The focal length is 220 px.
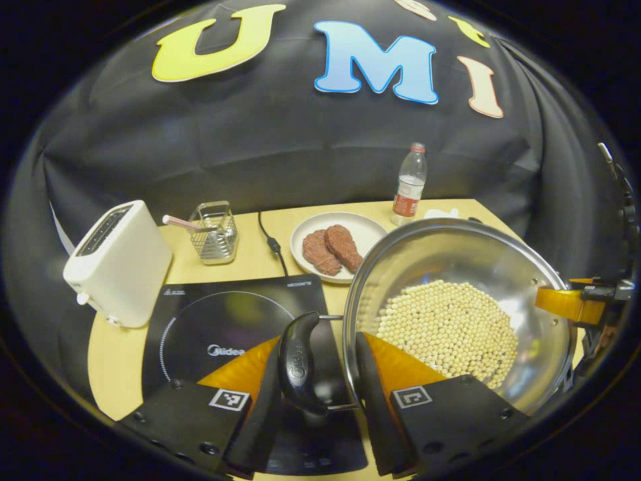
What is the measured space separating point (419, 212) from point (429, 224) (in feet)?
1.29

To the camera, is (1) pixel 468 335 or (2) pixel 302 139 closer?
(1) pixel 468 335

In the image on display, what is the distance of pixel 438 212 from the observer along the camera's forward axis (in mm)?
532

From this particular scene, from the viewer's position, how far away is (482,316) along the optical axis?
0.18 metres

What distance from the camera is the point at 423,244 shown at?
0.22 metres

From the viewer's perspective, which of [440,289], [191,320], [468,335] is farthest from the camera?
[191,320]

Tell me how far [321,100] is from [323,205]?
33.0cm

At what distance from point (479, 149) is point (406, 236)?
2.176 feet

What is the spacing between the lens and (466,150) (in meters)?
0.52

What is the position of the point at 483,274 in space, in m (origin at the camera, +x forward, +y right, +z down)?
(0.216, 0.214, 0.049)

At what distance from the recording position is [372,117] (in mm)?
441

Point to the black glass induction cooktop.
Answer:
(224,327)

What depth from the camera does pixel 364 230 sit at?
480 millimetres

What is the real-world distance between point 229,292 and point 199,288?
5.7cm

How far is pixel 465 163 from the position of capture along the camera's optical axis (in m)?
0.55

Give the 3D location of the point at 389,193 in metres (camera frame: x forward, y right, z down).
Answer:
(0.612, 0.211, -0.163)

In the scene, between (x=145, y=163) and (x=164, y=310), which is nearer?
(x=164, y=310)

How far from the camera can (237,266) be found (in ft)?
1.35
